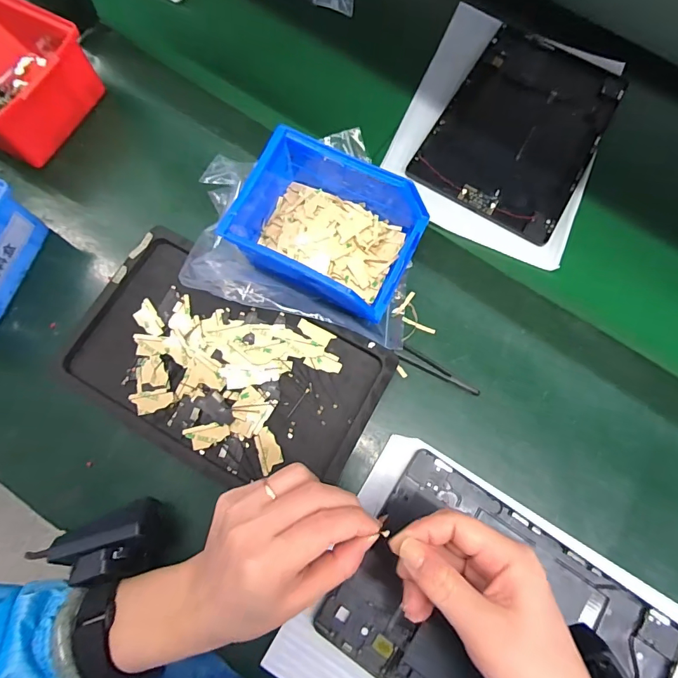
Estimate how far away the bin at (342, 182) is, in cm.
35.3
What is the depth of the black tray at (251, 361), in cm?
34.8
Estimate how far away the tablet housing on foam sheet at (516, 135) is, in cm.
43.2
